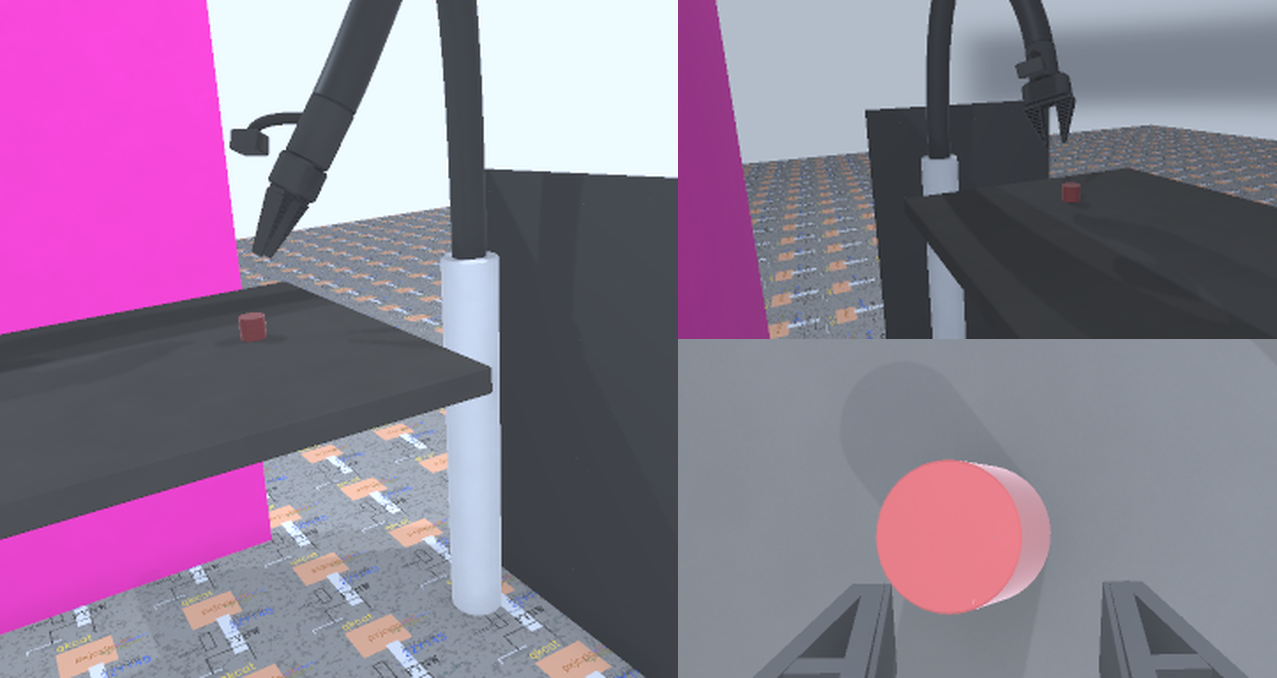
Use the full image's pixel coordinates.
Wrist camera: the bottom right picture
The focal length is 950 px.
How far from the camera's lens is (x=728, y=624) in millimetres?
238

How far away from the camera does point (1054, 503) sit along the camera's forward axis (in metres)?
0.215

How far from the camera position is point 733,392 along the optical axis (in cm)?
23.8

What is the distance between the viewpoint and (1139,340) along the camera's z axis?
209 millimetres

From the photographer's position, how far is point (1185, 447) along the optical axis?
8.11 inches

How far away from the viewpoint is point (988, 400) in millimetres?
219

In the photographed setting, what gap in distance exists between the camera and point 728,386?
0.239m
